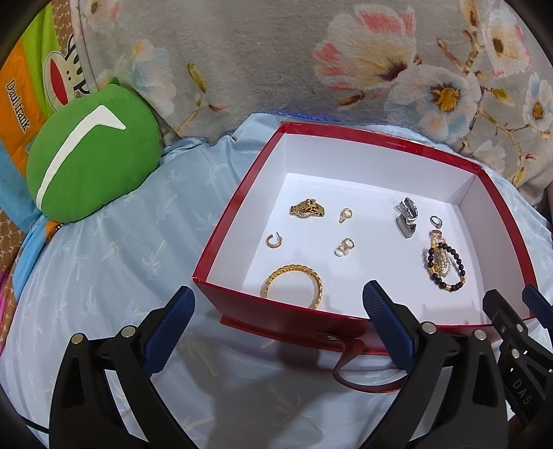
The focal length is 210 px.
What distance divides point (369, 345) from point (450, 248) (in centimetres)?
17.6

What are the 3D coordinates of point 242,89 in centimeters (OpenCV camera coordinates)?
(-6.4, -25.3, 33.8)

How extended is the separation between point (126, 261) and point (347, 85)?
17.61 inches

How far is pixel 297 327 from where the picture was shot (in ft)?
0.460

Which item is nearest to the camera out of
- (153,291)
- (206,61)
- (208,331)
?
(208,331)

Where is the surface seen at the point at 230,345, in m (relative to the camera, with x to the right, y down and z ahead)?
(-0.041, 0.108, 0.164)

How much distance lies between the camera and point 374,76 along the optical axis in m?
0.274

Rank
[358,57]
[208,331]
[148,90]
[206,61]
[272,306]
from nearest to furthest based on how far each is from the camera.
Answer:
[272,306], [208,331], [358,57], [206,61], [148,90]

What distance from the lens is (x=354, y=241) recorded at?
24.1cm

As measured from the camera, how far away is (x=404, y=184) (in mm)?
290

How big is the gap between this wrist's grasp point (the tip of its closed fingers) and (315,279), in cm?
9.3

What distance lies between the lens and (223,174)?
0.327 m

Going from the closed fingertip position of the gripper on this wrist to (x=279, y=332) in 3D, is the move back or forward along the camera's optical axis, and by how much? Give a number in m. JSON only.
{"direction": "forward", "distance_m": 0.031}

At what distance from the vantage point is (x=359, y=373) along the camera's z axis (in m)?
0.140

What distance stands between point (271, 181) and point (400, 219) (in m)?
0.179

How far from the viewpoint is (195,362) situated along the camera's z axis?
0.501 feet

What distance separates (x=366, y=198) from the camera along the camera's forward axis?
286 mm

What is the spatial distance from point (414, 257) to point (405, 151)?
15.1cm

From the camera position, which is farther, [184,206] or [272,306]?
[184,206]

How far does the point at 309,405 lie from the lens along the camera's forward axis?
12.7 cm

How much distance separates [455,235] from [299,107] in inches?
13.86

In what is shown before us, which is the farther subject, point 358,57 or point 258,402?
point 358,57

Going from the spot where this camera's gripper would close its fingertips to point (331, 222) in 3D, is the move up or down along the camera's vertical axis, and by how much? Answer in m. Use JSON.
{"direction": "up", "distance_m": 0.037}

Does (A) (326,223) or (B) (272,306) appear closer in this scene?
(B) (272,306)

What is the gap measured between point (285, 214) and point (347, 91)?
0.256 metres

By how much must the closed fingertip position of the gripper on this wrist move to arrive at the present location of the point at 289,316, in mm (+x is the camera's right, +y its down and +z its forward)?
(9, 23, -6)

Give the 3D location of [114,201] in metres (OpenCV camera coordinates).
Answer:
(-0.320, -0.045, 0.332)
